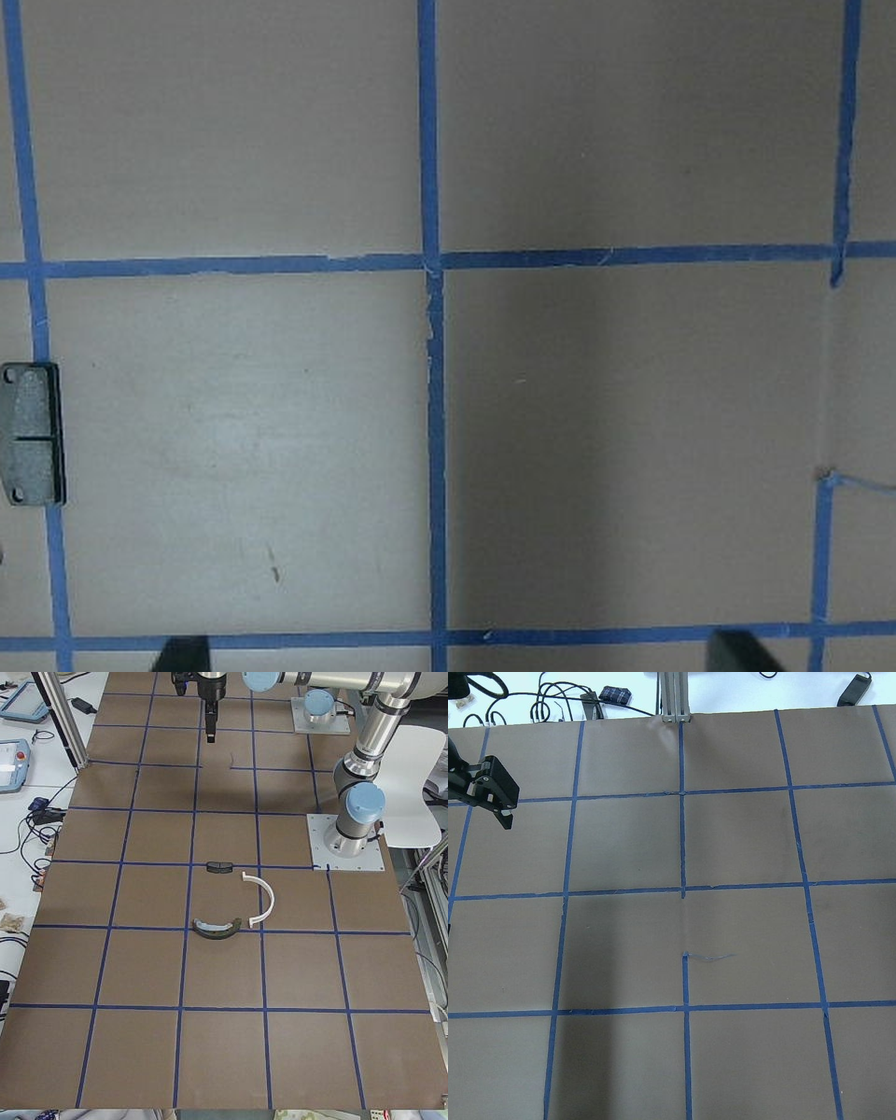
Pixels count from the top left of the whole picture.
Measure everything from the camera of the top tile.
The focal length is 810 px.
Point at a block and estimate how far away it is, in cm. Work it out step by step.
Location: (28, 433)
Edge pixels: (23, 364), (32, 507)
Apparent size = √((32 - 23)² + (507 - 364)²) = 143 px
Real size ≈ 8.9 cm
Depth = focal length · real size / apparent size = 810 · 8.9 / 143 = 50.4 cm
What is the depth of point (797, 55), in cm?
46.9
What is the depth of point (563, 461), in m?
0.50
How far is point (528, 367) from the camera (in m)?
0.50
